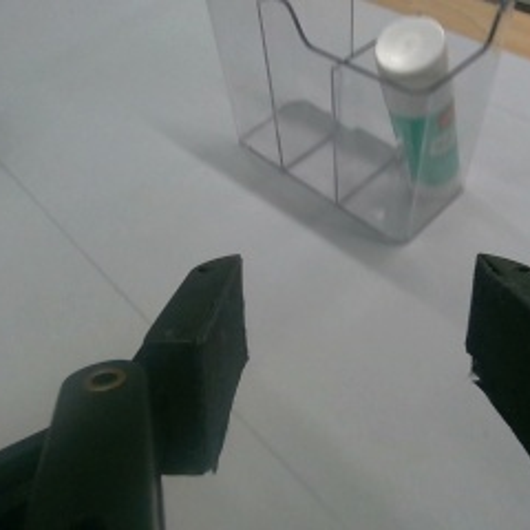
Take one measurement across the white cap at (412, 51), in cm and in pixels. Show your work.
Real span: about 2.5 cm
Edge pixels: (376, 51), (447, 51)
Apparent span = 447 - 376 = 71 px
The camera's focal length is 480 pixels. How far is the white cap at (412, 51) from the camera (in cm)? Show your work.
Distance from the camera = focal length * real span / apparent span = 480 * 2.5 / 71 = 16.9 cm
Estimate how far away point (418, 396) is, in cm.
19.1
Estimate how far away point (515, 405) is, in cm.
8.5
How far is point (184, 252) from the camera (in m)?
0.24
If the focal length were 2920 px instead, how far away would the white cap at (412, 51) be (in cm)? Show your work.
Distance from the camera = focal length * real span / apparent span = 2920 * 2.5 / 71 = 102.8 cm
